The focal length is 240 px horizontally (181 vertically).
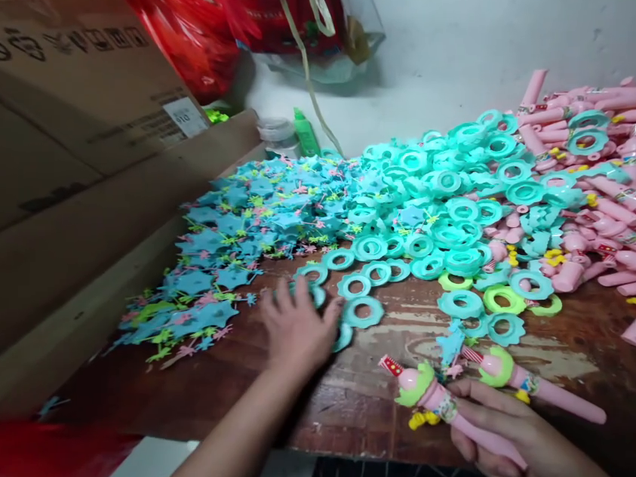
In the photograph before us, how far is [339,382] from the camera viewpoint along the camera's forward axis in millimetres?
326

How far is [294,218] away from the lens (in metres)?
0.401

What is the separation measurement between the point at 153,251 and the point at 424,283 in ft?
1.522

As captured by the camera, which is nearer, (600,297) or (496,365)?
(496,365)

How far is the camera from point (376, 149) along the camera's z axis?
530mm

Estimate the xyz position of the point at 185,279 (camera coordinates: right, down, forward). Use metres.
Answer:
(-0.199, 0.087, 0.470)

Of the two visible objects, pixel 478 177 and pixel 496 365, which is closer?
pixel 496 365

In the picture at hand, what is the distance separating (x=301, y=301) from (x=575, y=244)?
457mm

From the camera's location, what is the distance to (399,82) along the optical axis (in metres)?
0.490

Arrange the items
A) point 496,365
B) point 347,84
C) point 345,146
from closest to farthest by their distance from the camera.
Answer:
1. point 496,365
2. point 347,84
3. point 345,146

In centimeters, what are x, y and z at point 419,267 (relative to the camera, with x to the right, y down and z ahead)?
(17.8, 6.9, 39.1)

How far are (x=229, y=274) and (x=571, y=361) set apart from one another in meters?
0.544

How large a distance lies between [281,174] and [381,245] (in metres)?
0.313

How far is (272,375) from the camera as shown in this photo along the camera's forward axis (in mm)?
310

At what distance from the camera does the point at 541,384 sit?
0.735 feet

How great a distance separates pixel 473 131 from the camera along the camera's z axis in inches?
14.56

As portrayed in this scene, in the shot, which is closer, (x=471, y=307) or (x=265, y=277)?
(x=471, y=307)

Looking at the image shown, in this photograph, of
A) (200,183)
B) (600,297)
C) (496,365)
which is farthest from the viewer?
(200,183)

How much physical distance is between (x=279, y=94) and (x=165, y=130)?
0.311 metres

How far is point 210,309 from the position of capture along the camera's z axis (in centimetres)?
42.4

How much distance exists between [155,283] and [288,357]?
13.01 inches

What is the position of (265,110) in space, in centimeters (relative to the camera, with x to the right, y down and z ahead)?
(-12.9, -45.6, 67.5)

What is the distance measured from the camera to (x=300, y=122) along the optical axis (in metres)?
0.663
